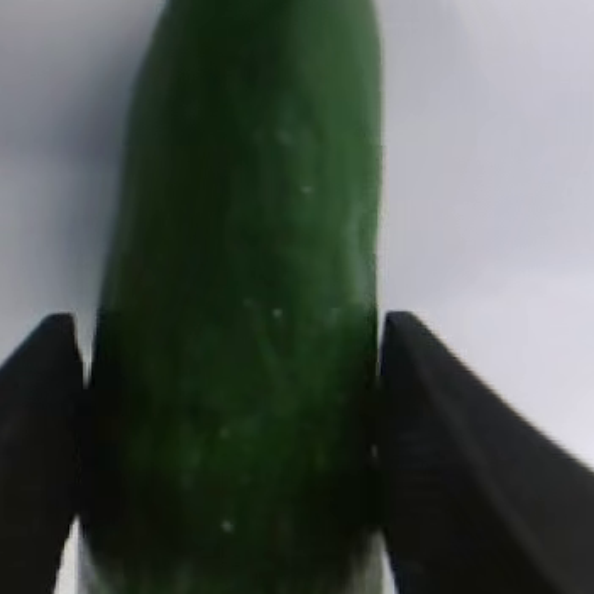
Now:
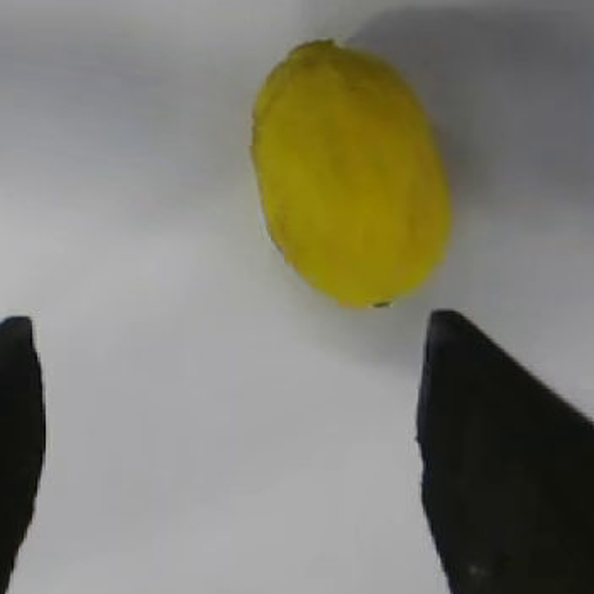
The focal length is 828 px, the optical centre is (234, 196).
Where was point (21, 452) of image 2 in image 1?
on the gripper
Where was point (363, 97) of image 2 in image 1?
out of view
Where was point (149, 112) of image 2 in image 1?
out of view
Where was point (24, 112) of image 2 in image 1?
out of view
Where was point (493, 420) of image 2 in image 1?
on the gripper
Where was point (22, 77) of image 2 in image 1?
out of view
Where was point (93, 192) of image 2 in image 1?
out of view
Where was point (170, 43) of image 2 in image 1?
out of view
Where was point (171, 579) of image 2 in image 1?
out of view
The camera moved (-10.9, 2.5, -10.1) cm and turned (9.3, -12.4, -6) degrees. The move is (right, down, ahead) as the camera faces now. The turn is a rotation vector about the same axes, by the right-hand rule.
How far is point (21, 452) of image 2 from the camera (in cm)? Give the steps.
Same point in image 1: it moves with the camera, so can't triangulate
Depth ≈ 10.8 cm
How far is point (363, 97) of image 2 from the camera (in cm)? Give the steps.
Same point in image 1: out of view, so can't triangulate
Depth ≈ 20.7 cm
